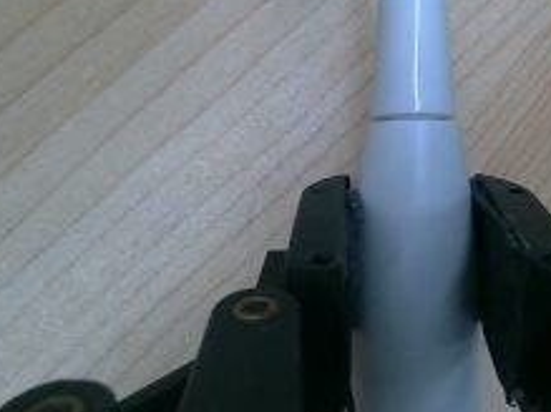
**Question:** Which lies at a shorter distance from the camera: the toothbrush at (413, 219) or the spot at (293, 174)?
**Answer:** The toothbrush at (413, 219)

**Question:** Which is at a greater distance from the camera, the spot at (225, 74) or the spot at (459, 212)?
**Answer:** The spot at (225, 74)

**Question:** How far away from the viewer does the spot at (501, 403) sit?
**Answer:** 12.2 cm

